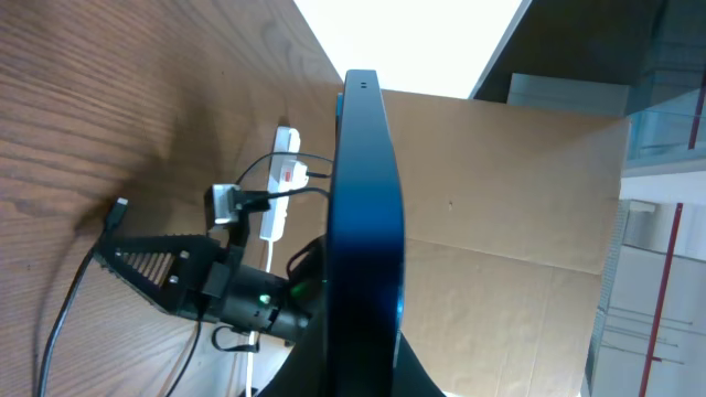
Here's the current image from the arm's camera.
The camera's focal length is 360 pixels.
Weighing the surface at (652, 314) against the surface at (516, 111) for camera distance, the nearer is the surface at (516, 111).
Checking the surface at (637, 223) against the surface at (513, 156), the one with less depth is the surface at (513, 156).
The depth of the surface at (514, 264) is ninety-five centimetres.
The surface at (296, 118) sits seventy-two centimetres from the camera.
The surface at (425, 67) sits eighty-four centimetres from the camera.
